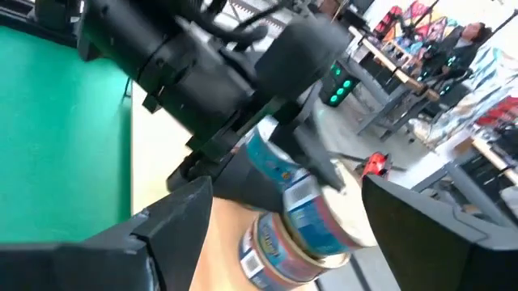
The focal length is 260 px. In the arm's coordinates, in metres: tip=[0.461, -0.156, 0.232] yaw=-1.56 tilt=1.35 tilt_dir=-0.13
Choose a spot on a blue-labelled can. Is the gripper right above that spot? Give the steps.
Blue-labelled can: pixel (299, 267)
Where the gripper would land: below the picture
Offset right in the picture: about 0.092 m
Offset up in the picture: about 0.045 m
Picture right, in the arm's axes = (cos(yaw), sin(yaw)) = (cos(-1.56), sin(-1.56)) = (0.011, -1.000)
Picture up, in the arm's axes = (-sin(yaw), cos(yaw)) = (1.000, 0.011)
Move = offset right * picture right + offset up * picture up = 0.092 * (0.011, -1.000) + 0.045 * (1.000, 0.011) = (0.046, -0.092) m
New position = tip + move = (0.461, -0.156) + (0.046, -0.092) = (0.507, -0.248) m
Distance to move = sqrt(0.046^2 + (-0.092)^2) = 0.103 m
Lined up (within 0.02 m)? 0.103 >= 0.02, so no
